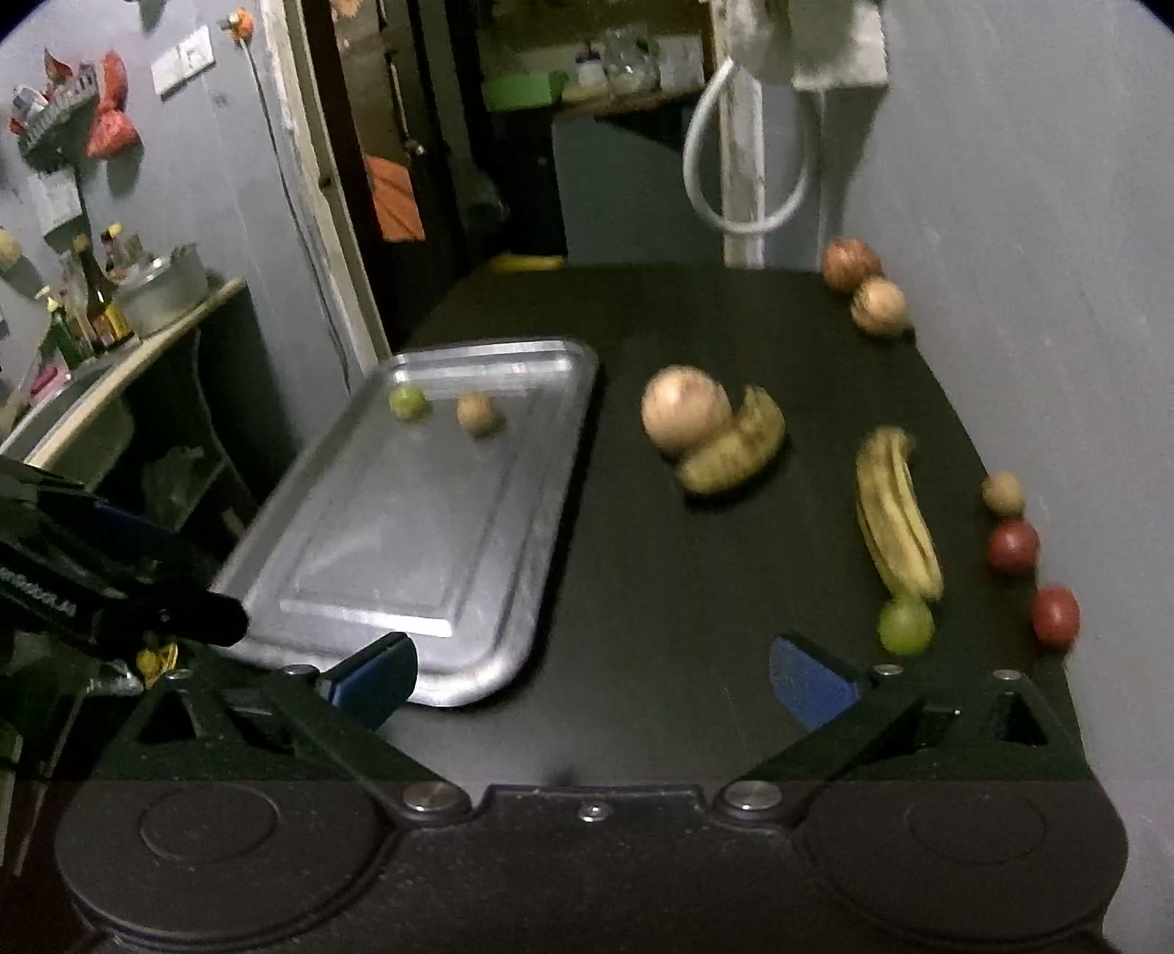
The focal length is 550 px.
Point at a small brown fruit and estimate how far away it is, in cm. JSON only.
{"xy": [478, 414], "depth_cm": 35.9}
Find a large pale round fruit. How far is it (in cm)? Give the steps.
Location: (686, 410)
Opposite edges: (644, 429), (720, 385)
Span in pixels = sqrt((720 - 644)**2 + (429 - 385)**2) = 88 px
Physical span ~ 5.1 cm
Distance = focal length * physical span / span in pixels = 550 * 5.1 / 88 = 31.9 cm
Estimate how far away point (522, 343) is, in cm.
43.3
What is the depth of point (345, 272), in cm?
88.8
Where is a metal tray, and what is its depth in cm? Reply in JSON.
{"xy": [529, 470], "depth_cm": 33.9}
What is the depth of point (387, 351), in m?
1.054
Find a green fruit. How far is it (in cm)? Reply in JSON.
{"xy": [906, 624], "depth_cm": 20.7}
